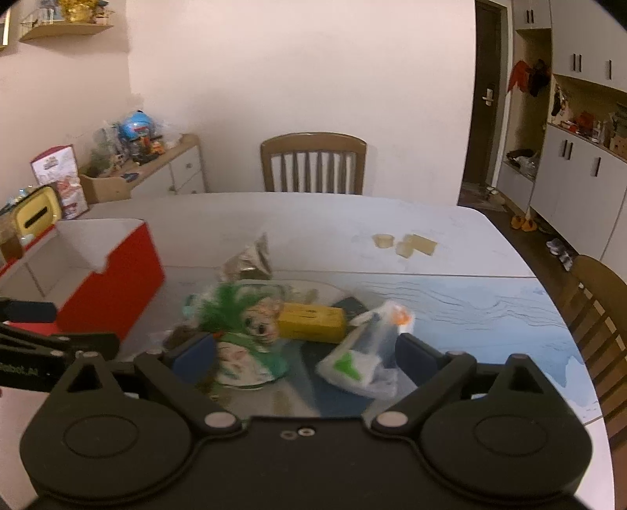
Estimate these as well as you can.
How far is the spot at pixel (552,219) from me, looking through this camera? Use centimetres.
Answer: About 172.9 centimeters.
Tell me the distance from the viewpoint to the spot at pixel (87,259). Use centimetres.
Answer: About 45.1 centimeters.
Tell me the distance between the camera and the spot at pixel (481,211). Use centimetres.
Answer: About 228.4 centimeters.
